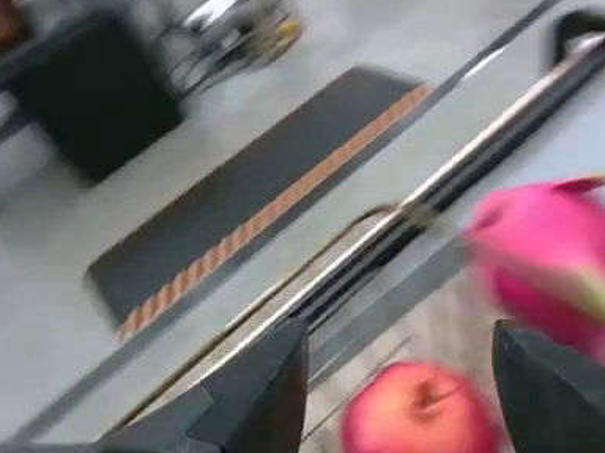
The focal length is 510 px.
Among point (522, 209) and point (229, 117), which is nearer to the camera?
point (522, 209)

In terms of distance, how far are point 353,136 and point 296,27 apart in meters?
1.13

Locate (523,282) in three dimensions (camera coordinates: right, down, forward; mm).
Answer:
(118, 30, 260)

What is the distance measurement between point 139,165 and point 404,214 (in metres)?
2.23

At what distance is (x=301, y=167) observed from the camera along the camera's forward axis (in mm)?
1977

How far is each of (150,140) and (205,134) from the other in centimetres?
30.4

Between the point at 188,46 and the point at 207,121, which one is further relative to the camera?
the point at 188,46

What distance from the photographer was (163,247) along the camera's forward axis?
1.96 m

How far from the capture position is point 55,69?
2.23m

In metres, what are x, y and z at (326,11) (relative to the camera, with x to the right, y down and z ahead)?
(0.144, -1.187, 2.877)

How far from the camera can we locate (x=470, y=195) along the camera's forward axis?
40.4cm

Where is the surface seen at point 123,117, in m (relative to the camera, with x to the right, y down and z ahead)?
(-0.805, -0.496, 2.447)

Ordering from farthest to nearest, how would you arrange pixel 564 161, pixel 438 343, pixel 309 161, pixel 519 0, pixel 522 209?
pixel 519 0 > pixel 309 161 > pixel 564 161 > pixel 438 343 > pixel 522 209

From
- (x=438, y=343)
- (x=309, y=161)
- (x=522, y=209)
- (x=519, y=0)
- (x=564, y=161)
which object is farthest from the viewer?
(x=519, y=0)

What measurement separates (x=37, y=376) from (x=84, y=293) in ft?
1.10

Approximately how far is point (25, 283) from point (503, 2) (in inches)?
93.21

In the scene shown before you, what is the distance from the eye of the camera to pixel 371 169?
1.82 metres

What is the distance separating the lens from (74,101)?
7.590 ft

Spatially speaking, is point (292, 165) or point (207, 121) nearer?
point (292, 165)

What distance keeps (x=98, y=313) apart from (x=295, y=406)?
1.89 meters

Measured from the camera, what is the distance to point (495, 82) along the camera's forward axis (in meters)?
1.89

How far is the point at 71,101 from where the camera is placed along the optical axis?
2306 mm

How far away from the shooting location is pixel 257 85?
8.446 ft
